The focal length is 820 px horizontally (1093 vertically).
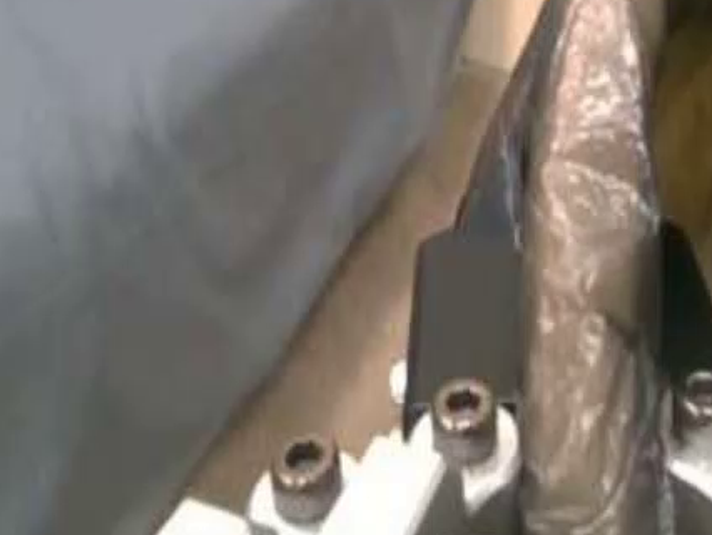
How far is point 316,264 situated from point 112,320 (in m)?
0.217

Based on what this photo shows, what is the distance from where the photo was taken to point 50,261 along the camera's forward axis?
409mm

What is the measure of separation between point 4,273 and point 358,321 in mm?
432

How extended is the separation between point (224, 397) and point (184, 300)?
3.23 inches

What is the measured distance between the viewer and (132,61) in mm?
479

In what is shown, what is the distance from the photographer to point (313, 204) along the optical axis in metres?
0.621

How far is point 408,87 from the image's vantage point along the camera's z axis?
0.731 meters

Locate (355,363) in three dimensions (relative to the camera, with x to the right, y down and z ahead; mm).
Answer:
(2, 64, 759)

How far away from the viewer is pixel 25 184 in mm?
411

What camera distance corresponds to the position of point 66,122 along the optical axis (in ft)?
1.447

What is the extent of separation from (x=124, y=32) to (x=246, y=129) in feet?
0.269

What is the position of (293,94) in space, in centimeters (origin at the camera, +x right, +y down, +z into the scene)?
(-4.1, -8.8, 56.8)

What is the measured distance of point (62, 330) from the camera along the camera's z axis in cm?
41.9

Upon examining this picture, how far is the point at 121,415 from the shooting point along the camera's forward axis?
18.59 inches

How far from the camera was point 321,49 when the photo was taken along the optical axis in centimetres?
59.3

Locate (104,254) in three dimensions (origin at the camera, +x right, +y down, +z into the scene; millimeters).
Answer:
(-124, -5, 437)

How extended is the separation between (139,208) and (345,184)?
0.234m
